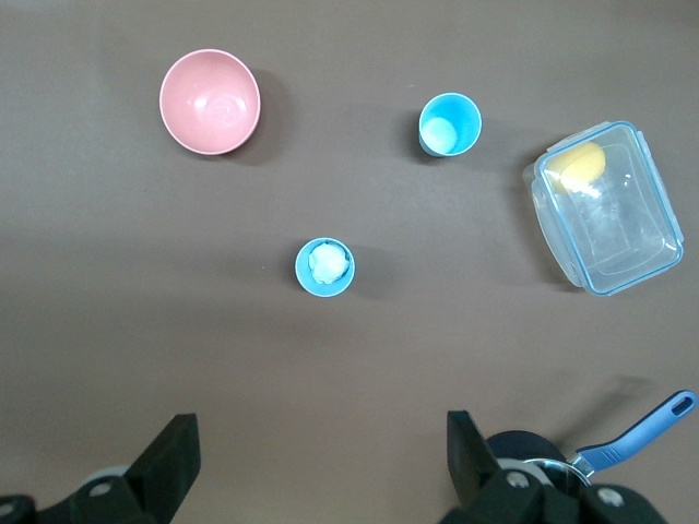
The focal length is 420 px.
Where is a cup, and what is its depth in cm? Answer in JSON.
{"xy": [450, 119], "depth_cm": 58.2}
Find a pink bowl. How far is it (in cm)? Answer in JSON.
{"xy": [210, 92], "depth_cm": 58.9}
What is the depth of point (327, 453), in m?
0.659
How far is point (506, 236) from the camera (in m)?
0.613
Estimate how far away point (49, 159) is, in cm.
62.3
